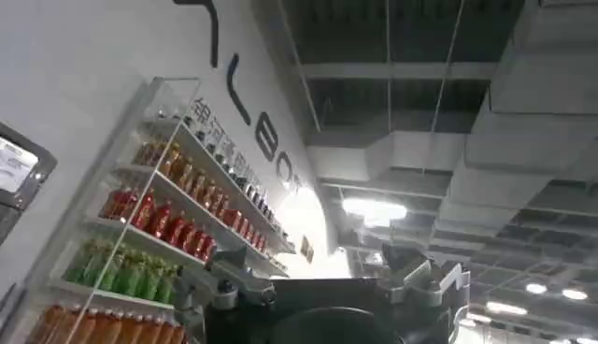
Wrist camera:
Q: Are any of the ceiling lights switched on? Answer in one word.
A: Yes
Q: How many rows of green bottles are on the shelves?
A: There is one row of green bottles.
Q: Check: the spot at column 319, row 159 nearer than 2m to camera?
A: No.
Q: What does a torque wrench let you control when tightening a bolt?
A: The tightening torque
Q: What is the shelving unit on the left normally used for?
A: It is normally used for storing and displaying items.
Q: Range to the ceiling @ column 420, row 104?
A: Approx. 4.47m.
